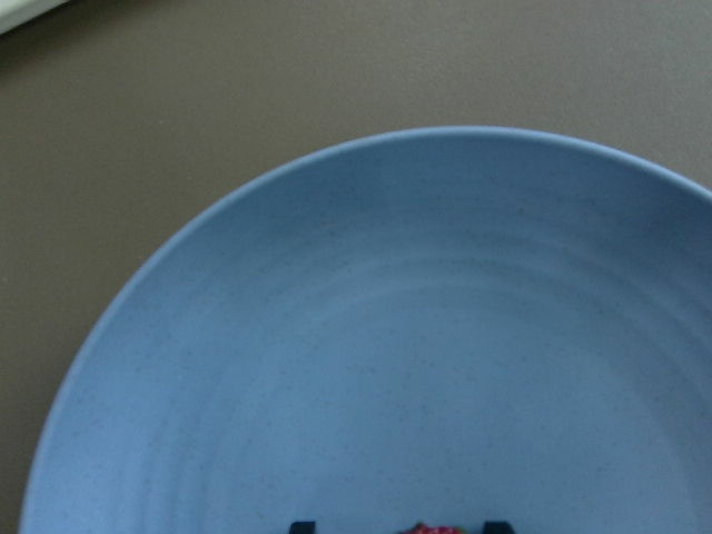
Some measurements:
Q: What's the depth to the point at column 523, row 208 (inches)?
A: Roughly 5.5 in from the viewpoint.
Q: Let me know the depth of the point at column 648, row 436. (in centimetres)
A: I'd estimate 14.2 cm.
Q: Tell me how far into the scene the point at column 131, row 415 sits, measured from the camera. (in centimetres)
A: Looks like 14.0 cm.
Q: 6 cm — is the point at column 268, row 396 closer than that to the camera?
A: no
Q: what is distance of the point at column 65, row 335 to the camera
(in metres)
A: It's about 0.166 m away.
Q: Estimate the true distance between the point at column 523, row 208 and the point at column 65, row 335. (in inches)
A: roughly 5.8 in
